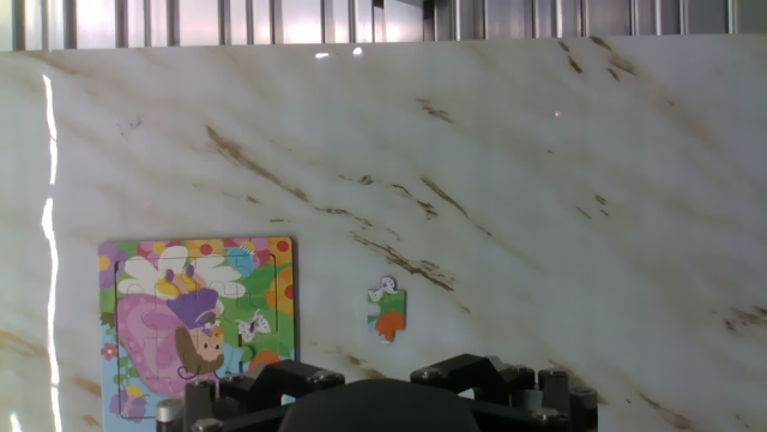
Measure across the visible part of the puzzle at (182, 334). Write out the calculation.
Actual span: about 14.5 cm
Edges: (102, 337), (292, 331)
Span in pixels = sqrt((292 - 102)^2 + (337 - 331)^2) = 190 px
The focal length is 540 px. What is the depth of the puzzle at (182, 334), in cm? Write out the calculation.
Depth = focal length * actual span / span in pixels = 540 * 14.5 / 190 = 41.2 cm
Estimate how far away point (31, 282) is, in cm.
41.8
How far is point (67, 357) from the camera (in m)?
0.42
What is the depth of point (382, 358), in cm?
42.3
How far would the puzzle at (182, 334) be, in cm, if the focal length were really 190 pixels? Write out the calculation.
Depth = focal length * actual span / span in pixels = 190 * 14.5 / 190 = 14.5 cm
